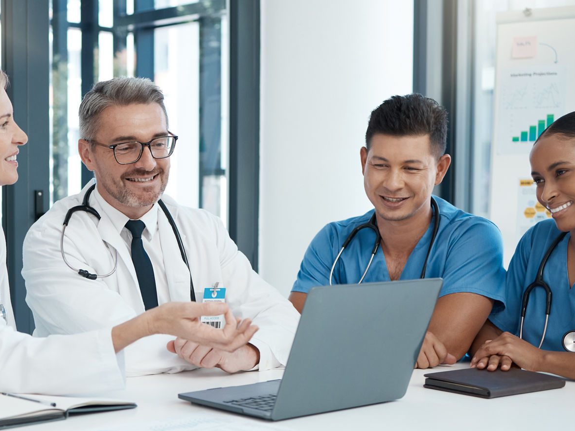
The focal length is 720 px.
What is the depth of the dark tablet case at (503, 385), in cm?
143.4
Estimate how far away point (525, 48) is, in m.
3.203
